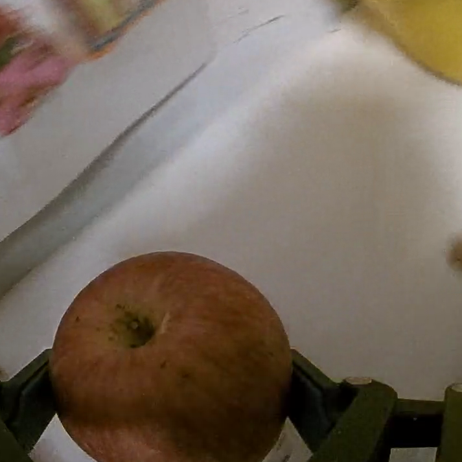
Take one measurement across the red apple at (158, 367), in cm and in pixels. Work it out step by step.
Actual size ~ 5.7 cm
Endpoints: (51, 353), (289, 385)
Size in the image = sqrt((289 - 51)**2 + (385 - 353)**2) = 240 px
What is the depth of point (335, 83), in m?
0.263
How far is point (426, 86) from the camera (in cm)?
24.3
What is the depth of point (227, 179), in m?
0.251
